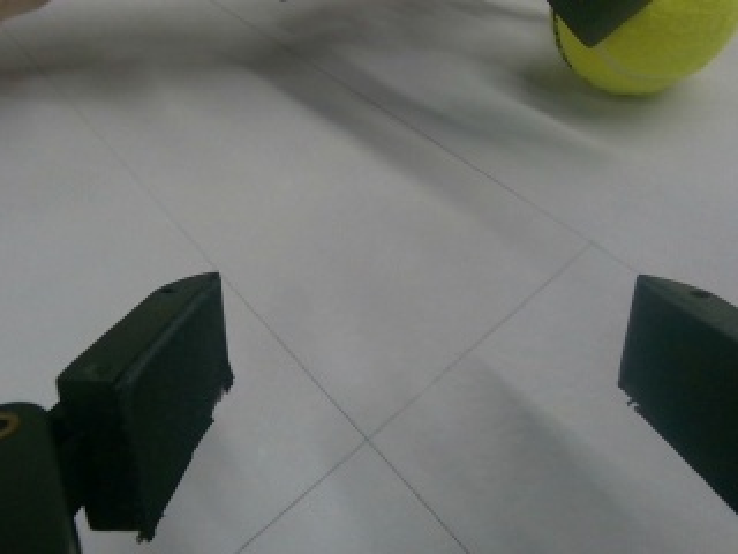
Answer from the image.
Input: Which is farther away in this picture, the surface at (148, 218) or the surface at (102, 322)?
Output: The surface at (148, 218).
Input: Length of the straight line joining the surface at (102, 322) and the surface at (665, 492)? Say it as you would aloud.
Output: One hundred fifty-three millimetres.
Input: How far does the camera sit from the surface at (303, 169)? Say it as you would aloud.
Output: One hundred eighty-two millimetres.
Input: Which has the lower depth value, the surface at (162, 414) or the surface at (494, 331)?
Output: The surface at (162, 414).
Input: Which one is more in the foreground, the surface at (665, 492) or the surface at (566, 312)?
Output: The surface at (665, 492).
